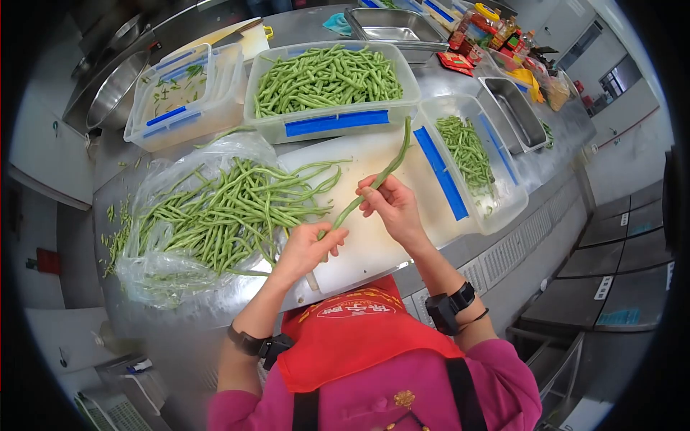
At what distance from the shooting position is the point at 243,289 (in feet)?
1.540

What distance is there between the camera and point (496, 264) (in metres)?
1.398

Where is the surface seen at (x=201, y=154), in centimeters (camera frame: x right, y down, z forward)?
(-35.6, -12.2, 46.0)

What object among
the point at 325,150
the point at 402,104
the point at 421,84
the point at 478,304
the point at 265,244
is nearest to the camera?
the point at 478,304

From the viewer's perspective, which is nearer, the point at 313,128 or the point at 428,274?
the point at 428,274

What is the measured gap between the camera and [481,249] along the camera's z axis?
144.8 cm

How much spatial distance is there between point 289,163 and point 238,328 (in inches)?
15.10

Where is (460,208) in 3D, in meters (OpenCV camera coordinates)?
(0.264, 0.013, 0.451)

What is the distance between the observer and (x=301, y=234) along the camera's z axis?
1.014 ft

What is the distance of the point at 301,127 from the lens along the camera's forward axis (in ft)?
1.530

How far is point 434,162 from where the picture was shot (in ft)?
1.583

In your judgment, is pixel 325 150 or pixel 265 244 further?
pixel 325 150

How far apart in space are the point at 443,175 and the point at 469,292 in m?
0.275

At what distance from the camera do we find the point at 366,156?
55.5 centimetres

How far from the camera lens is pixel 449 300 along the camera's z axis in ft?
0.953

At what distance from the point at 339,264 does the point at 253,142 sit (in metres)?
0.354

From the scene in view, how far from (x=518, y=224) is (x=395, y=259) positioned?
5.517 feet

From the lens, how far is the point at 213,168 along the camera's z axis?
0.527m

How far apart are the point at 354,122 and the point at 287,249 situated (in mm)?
316

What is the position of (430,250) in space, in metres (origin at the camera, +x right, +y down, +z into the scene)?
(0.125, 0.068, 0.297)

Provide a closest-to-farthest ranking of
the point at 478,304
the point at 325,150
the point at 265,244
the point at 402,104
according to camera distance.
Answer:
the point at 478,304 < the point at 402,104 < the point at 265,244 < the point at 325,150

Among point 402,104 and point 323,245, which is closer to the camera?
point 323,245

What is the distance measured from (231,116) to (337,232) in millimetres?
461
